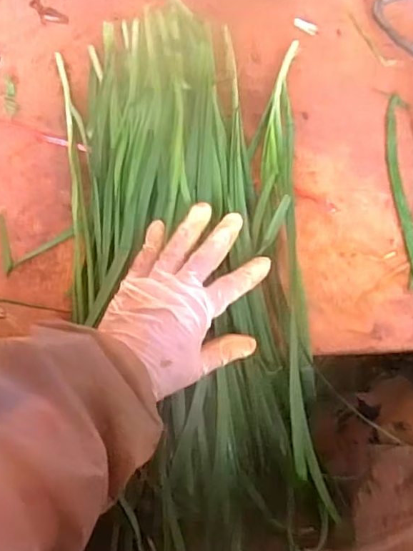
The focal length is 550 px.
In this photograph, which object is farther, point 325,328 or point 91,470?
point 325,328

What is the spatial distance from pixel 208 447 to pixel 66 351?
0.18m

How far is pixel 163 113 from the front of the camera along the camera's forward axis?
45.9cm

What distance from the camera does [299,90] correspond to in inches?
21.13

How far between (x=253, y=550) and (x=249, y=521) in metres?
0.02

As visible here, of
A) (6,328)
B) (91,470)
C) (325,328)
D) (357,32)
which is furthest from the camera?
(357,32)

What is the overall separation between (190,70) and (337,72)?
0.544 ft

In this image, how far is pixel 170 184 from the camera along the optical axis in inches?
17.88

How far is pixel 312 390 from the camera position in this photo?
502 millimetres

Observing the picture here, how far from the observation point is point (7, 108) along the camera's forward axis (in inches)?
19.39

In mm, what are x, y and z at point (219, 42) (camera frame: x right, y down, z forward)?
(11, -206, 501)

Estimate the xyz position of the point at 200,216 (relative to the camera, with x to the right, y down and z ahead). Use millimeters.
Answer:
(-5, -48, 451)

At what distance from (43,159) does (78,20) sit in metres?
0.14

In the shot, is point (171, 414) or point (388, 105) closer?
point (171, 414)

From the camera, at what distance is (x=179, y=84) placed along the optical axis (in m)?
0.46

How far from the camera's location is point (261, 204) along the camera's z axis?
1.639 ft

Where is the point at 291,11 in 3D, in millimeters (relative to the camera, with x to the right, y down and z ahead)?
(81, -253, 546)

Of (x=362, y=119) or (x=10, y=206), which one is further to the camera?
(x=362, y=119)

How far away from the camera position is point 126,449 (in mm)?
346

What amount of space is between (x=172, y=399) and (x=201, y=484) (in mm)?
78

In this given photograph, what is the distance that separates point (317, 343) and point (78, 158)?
270mm

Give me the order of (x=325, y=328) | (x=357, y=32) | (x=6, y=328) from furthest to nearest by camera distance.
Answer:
(x=357, y=32)
(x=325, y=328)
(x=6, y=328)

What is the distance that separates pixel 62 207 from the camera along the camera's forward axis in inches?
19.14
